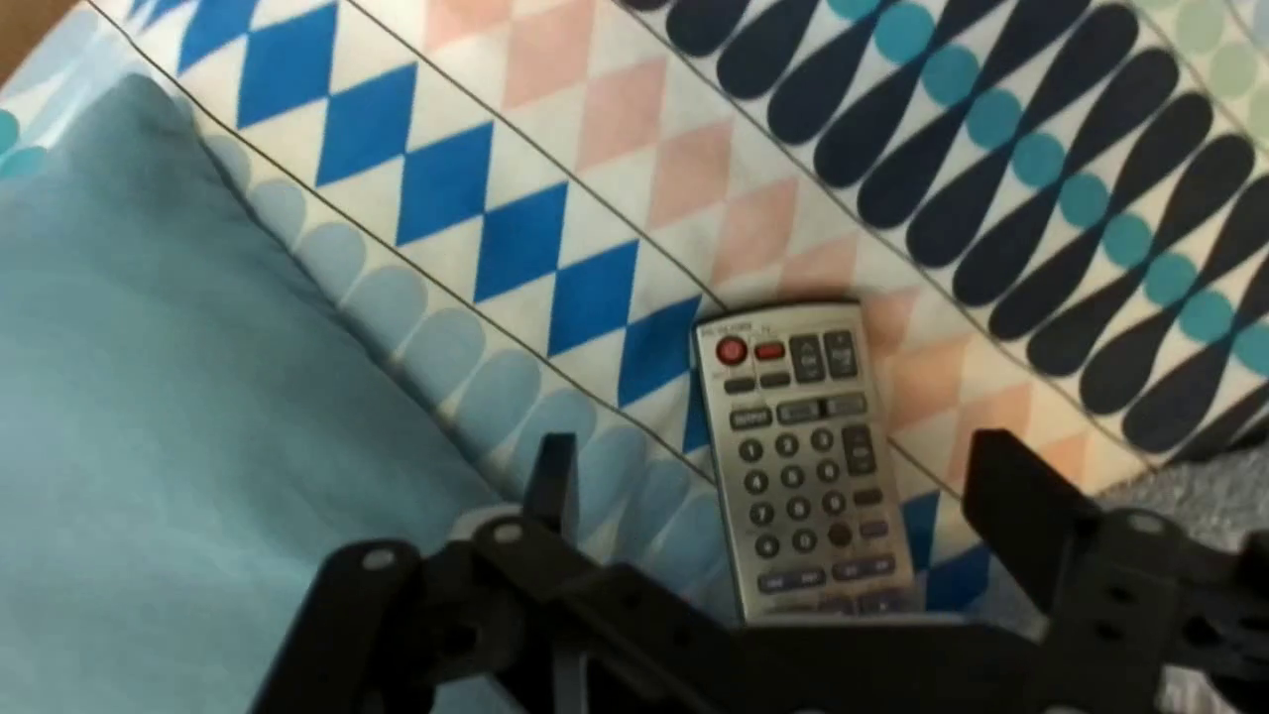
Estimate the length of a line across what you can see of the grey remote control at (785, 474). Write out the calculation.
Physical size ≈ 4.9 cm
Opposite edges: (719, 488), (886, 454)
Size in pixels = sqrt((886 - 719)^2 + (488 - 454)^2) = 170 px
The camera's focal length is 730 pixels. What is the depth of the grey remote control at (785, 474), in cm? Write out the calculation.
Depth = focal length * physical size / size in pixels = 730 * 4.9 / 170 = 21.0 cm
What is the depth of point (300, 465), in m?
0.16
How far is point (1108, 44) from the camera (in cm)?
21.2
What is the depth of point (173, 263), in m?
0.16
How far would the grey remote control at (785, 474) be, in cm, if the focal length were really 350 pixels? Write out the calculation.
Depth = focal length * physical size / size in pixels = 350 * 4.9 / 170 = 10.1 cm
